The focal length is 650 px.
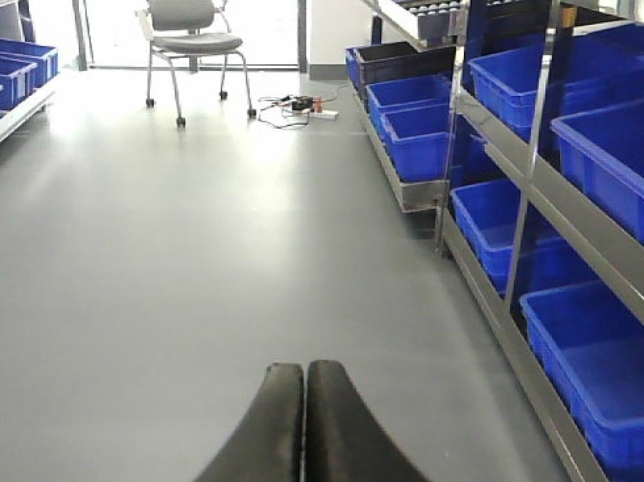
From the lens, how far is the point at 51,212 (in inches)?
104.07

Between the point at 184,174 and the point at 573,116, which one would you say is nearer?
the point at 573,116

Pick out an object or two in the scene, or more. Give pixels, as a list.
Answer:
- office chair (187, 15)

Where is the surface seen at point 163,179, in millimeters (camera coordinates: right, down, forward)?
(-754, -294, 3080)

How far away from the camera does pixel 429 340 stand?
1.84 meters

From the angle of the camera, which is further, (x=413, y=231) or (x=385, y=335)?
(x=413, y=231)

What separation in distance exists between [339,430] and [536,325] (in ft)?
4.67

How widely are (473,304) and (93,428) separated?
113.9 centimetres

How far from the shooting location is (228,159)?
3.43m

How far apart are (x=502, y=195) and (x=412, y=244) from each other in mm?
437

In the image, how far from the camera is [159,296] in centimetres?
206.9

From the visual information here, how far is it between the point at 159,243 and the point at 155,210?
0.34m

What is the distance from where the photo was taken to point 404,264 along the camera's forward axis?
2263mm

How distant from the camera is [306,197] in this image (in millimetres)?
2887

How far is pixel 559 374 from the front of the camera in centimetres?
134.7

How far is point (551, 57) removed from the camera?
1273 millimetres

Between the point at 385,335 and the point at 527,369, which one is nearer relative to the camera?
the point at 527,369

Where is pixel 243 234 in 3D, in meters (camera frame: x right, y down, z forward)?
(-0.303, -0.025, 2.503)
